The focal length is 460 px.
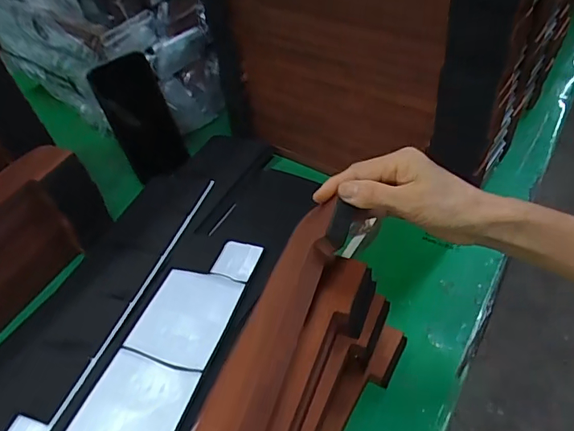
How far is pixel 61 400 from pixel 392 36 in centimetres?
44.0

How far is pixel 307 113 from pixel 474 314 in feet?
0.984

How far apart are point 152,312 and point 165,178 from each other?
0.215 meters

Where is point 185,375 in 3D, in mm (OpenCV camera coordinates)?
(-90, 141, 405)

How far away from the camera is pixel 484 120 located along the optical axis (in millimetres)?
422

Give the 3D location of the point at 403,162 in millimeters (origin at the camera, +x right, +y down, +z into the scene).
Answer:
(84, -38, 332)

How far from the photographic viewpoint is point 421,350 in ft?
1.390

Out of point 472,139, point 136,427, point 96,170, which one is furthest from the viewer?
point 96,170

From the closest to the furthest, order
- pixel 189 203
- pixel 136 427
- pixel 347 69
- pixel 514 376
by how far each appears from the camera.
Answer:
pixel 136 427 < pixel 347 69 < pixel 189 203 < pixel 514 376

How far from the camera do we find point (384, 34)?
0.424 meters

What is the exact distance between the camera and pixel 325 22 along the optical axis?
0.462 meters

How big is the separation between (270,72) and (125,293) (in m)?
0.308

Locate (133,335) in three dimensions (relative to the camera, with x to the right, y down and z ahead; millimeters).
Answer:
(-148, 116, 445)

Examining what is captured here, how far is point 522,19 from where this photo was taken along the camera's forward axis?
0.361m

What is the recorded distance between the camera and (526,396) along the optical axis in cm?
102.0

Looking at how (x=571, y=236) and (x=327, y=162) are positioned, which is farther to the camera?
(x=327, y=162)

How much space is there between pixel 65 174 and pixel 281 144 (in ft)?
0.901

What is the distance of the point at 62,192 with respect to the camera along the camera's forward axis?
1.643ft

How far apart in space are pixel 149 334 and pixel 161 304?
35 millimetres

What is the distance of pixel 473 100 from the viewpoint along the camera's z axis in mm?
401

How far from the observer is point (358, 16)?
1.416 feet

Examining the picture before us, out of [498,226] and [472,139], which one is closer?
[498,226]
